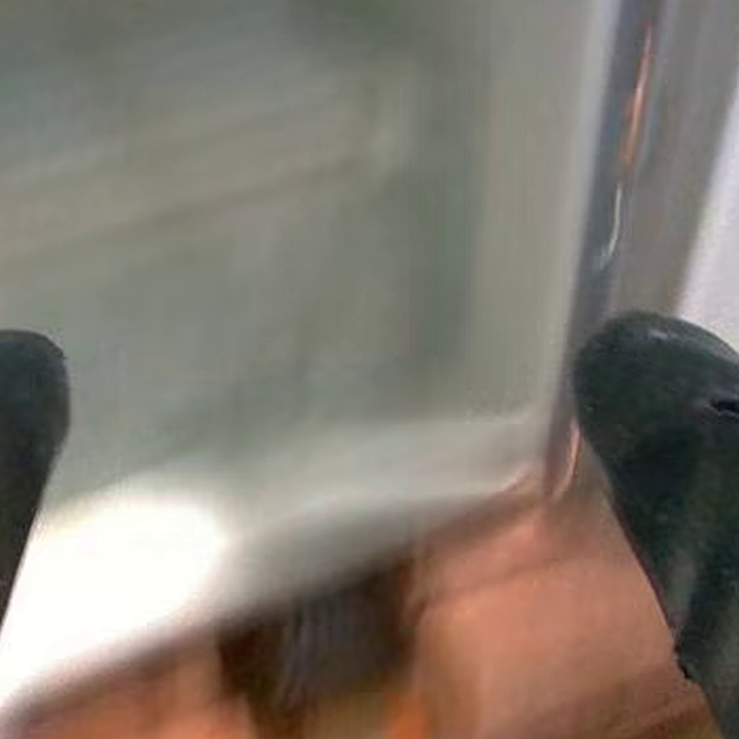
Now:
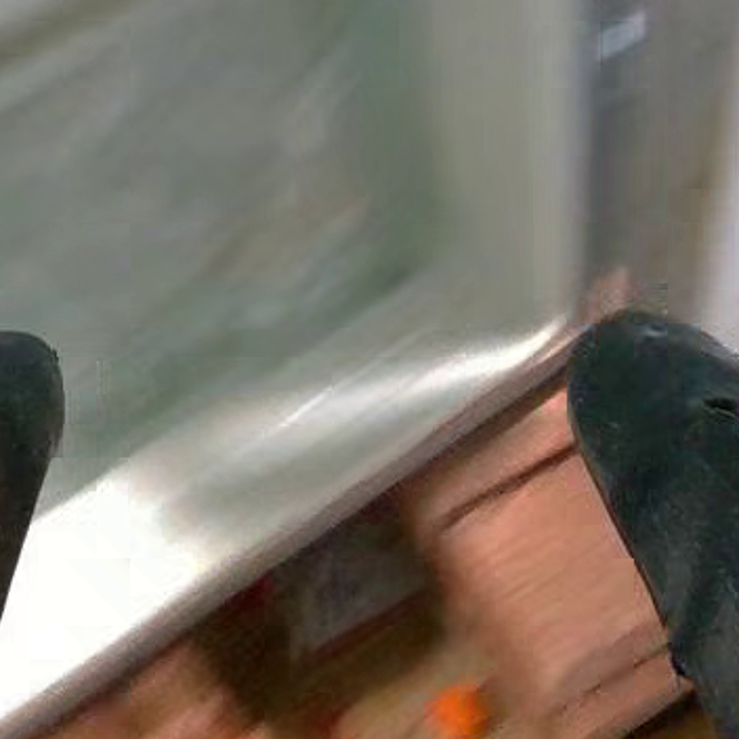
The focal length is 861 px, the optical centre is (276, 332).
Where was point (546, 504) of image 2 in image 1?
[506, 594]
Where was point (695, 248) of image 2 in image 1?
hidden
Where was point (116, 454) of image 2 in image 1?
[177, 493]
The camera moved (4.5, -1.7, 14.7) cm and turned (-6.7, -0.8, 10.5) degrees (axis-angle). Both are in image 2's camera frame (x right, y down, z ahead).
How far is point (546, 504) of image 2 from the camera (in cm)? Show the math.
Same point in image 1: (506, 594)
Lens distortion: small
With the camera's turn undone = (506, 594) rotated by (6.7, 0.8, -10.5) degrees = (547, 443)
Disparity in y = 443 - 504 = -61 px
Pixels from centre = 443 - 332 = 111 px
Depth = (focal length · move down - pixels from centre · move ahead) / disparity = (861 · (-1.7) - 111 · 14.7) / (-61) = (-1463.7 - 1631.7) / (-61) = -3095.4 / (-61) = 50.7 cm
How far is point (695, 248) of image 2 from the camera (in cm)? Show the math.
Same point in image 1: hidden, so can't triangulate
Depth by eye ≈ 37.7 cm
